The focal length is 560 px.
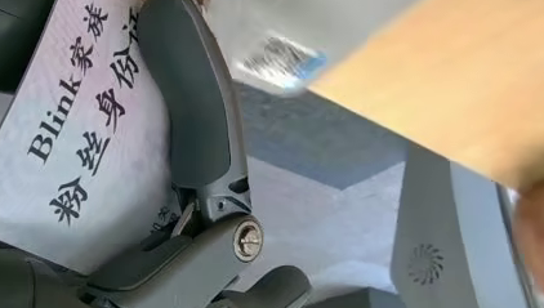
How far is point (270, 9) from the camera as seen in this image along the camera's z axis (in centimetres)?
18.6

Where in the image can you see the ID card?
(77, 110)

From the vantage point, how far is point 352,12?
7.39 inches

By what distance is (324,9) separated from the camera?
0.186 meters

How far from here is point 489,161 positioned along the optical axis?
34.7cm

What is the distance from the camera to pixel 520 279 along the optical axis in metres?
1.341

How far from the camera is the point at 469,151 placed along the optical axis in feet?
1.095

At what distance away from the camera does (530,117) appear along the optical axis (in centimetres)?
30.6
